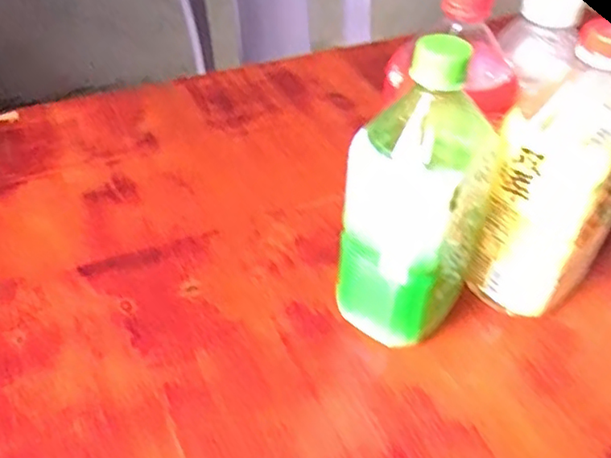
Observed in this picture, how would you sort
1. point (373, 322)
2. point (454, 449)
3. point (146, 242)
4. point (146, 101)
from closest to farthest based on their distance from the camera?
point (454, 449)
point (373, 322)
point (146, 242)
point (146, 101)

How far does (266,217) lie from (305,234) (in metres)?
0.041

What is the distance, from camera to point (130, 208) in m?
0.571

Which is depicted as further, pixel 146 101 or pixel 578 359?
pixel 146 101

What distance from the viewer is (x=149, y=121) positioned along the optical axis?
2.215 feet

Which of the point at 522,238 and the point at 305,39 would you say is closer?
the point at 522,238

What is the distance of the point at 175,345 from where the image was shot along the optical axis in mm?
452

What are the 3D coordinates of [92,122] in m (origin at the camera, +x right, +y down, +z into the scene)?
(-0.237, -0.118, 0.677)

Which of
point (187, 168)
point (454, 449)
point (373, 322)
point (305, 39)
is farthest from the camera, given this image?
point (305, 39)

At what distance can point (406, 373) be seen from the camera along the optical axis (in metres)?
0.437

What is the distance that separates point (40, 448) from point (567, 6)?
478mm

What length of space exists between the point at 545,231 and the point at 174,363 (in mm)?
275

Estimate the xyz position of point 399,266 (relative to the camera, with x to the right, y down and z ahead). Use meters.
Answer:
(0.061, 0.024, 0.394)

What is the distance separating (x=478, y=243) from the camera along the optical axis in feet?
1.485

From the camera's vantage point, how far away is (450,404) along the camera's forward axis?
0.420 m

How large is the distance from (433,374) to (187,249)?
9.11 inches

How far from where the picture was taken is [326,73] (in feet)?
2.426

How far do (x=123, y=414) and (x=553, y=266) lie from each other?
312 mm

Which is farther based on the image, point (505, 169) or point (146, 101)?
point (146, 101)

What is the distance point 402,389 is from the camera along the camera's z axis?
1.405 feet

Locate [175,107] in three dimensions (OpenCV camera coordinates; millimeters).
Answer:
(-148, -139, 696)

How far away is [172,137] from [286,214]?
0.176m

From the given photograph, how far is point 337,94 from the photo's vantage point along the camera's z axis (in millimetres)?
707
